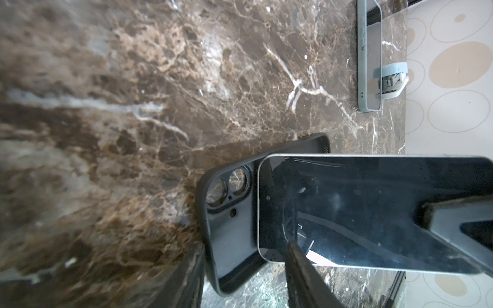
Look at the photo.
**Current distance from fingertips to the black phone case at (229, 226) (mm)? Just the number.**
19

